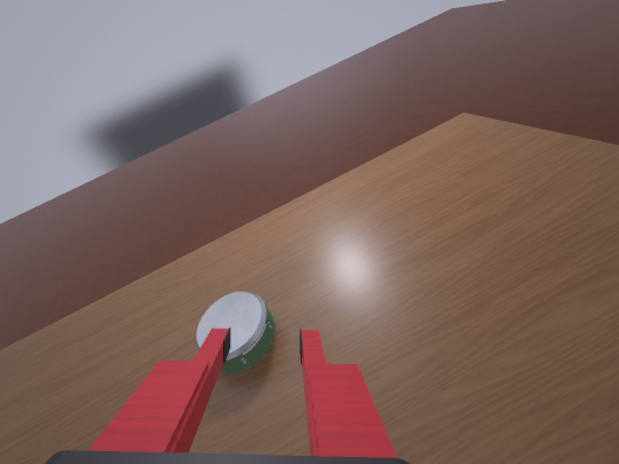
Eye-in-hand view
Query: To get the tool pointing straight at the surface at column 2, row 441, which way do I go and by how much (centimetres)? Round it.
Result: Left by 32cm; down by 21cm.
Query: To get the tool pointing straight at the surface at column 616, row 203, which way do I go and by how much (centimetres)? Round it.
Result: Right by 35cm; up by 6cm.
Query: How far sideways must you move the gripper to be aligned with the can at pixel column 243, row 325 (centimetres)? Round it.
Result: Left by 3cm.
Query: need to line the fingers up with the surface at column 345, row 328, which way, left or right?
Result: Right.
Query: How far away along the pointing direction is the can at pixel column 243, row 325 from the gripper fingertips (centimetres)? Round it.
Result: Roughly 16cm.
Query: What distance along the pointing axis separates the jaws from the surface at column 616, row 203 (centimetres)? Round it.
Result: Roughly 17cm.
